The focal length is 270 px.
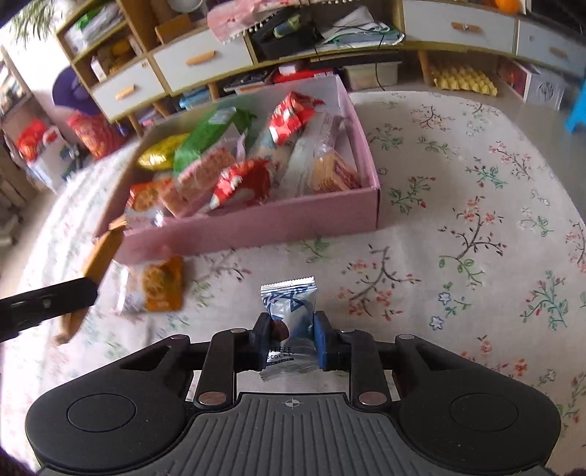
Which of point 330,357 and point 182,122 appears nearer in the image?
point 330,357

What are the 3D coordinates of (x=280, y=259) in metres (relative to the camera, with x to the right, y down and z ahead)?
(-0.010, 0.005, 0.208)

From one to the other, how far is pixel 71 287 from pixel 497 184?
13.16 inches

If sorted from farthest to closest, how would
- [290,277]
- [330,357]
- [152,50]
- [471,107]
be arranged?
[152,50], [471,107], [290,277], [330,357]

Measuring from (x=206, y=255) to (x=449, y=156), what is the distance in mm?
248

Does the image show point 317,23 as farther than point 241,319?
Yes

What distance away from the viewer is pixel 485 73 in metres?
0.847

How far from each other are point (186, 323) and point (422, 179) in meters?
0.231

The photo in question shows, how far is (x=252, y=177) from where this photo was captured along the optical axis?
18.0 centimetres

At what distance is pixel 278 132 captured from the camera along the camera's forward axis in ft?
0.789

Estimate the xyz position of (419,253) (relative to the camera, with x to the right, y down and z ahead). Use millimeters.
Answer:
(90, 1, 183)

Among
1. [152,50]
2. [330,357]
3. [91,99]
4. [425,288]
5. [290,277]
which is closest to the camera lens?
[330,357]

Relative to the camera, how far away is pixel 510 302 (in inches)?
5.67

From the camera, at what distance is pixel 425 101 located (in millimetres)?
279

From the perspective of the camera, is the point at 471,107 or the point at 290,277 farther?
the point at 471,107

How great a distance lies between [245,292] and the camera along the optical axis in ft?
0.655

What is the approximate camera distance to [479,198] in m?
0.193

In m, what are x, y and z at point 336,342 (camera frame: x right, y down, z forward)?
(0.015, 0.031, 0.092)

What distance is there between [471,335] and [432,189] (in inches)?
4.95

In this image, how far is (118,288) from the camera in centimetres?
23.0

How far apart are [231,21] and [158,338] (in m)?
0.975

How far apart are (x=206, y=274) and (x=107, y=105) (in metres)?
1.263

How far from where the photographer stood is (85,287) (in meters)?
0.127
